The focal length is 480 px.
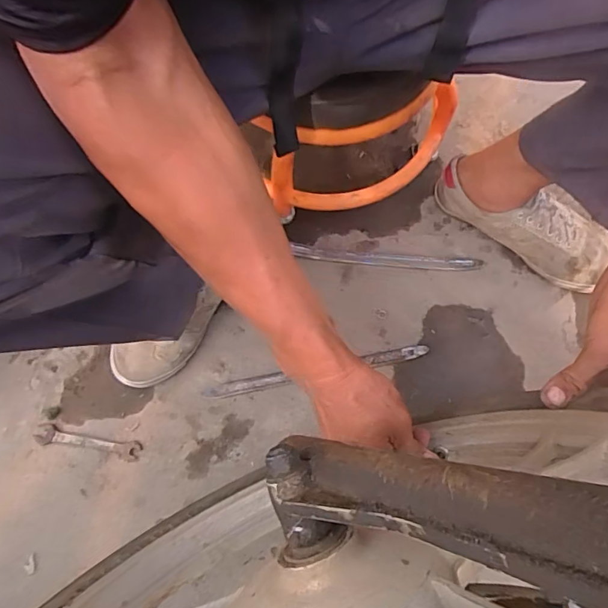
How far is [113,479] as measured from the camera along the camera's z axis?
60.4 centimetres

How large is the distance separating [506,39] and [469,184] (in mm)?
270

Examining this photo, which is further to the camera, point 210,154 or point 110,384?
point 110,384

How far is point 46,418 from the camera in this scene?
627 millimetres

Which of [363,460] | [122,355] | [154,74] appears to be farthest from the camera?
[122,355]

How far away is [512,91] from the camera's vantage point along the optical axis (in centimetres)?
74.6

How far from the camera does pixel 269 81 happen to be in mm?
405

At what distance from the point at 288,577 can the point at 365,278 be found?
471mm

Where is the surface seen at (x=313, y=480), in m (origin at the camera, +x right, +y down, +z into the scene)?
(0.006, 0.096, 0.249)

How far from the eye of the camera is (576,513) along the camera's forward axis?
0.121 metres

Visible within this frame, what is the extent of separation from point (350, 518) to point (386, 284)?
49.1 centimetres

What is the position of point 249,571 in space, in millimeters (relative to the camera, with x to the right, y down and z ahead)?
(-64, 321, 546)

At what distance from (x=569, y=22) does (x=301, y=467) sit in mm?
354

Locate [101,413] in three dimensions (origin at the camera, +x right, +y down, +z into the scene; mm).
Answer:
(-257, 145, 631)

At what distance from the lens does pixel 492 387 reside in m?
0.609

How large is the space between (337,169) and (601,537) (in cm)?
67.6

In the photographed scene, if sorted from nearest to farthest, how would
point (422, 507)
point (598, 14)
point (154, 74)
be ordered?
point (422, 507) < point (154, 74) < point (598, 14)

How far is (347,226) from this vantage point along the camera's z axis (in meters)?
0.708

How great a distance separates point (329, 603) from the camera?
220mm

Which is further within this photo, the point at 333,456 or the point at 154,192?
the point at 154,192

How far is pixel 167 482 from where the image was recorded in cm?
59.6

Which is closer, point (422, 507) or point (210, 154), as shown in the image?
point (422, 507)

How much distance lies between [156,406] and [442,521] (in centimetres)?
52.9
